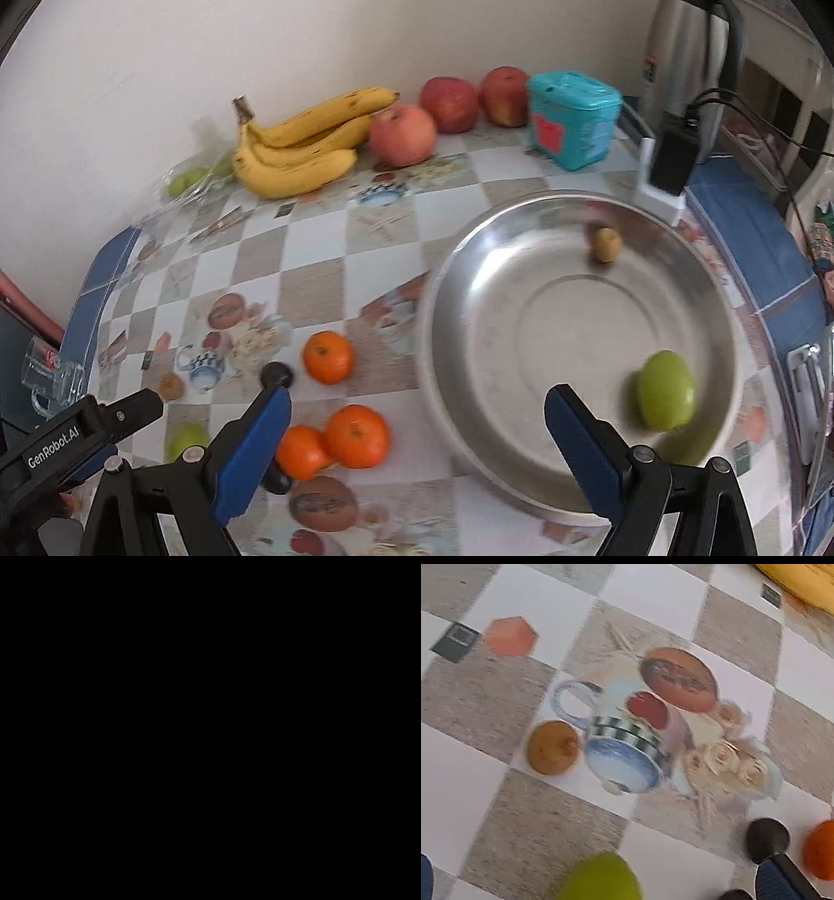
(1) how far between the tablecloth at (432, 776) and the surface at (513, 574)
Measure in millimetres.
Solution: Approximately 138 mm.
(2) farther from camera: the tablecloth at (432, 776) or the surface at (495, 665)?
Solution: The surface at (495, 665).
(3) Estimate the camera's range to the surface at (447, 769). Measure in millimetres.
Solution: Approximately 178 mm.
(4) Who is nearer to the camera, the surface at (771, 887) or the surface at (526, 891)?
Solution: The surface at (771, 887).
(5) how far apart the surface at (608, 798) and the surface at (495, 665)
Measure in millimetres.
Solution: Approximately 96 mm.
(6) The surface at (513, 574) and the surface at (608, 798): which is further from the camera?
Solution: The surface at (513, 574).
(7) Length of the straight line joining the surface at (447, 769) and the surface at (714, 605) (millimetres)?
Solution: Approximately 209 mm.
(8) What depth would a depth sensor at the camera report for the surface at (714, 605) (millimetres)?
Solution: Approximately 270 mm.
